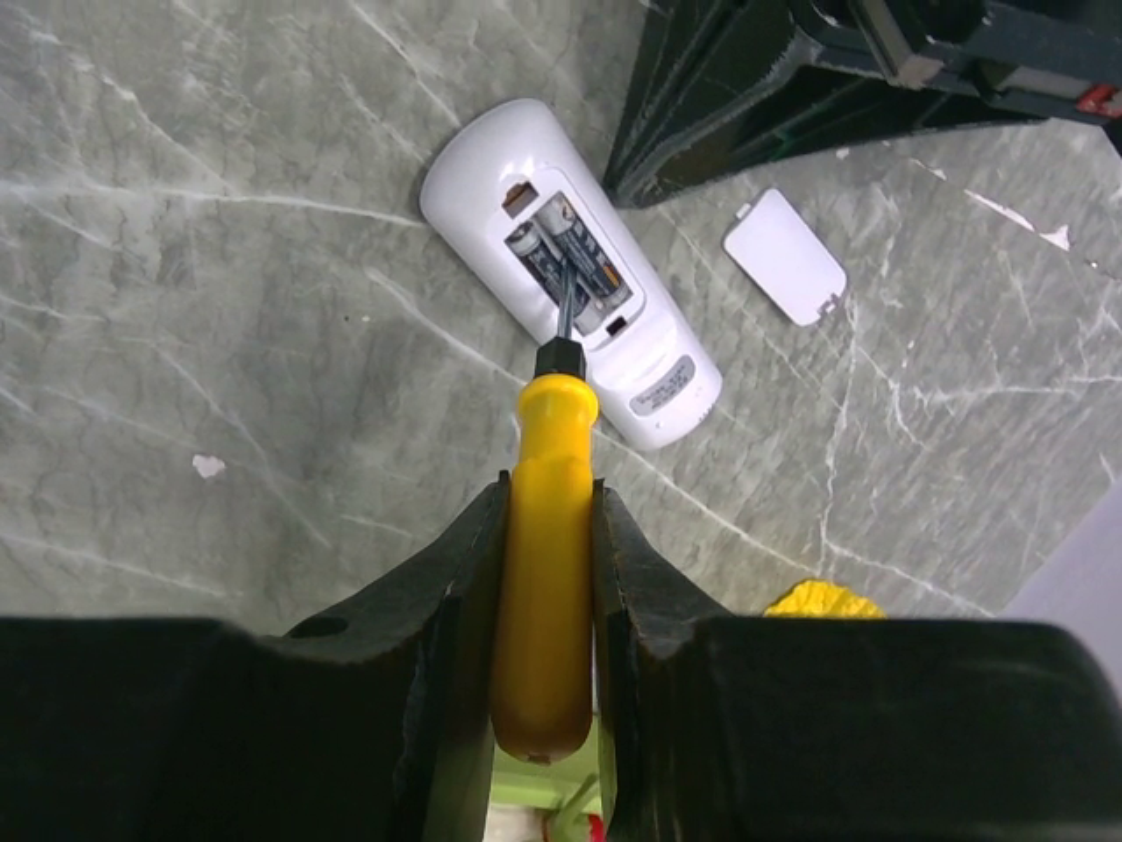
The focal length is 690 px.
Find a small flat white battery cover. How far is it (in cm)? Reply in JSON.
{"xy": [786, 253], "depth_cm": 26.0}
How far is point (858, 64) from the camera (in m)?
0.148
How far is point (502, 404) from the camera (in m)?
0.251
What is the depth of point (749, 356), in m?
0.290
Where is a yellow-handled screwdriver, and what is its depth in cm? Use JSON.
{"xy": [544, 579], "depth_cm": 12.1}
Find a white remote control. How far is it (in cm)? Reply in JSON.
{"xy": [512, 155], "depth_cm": 18.5}
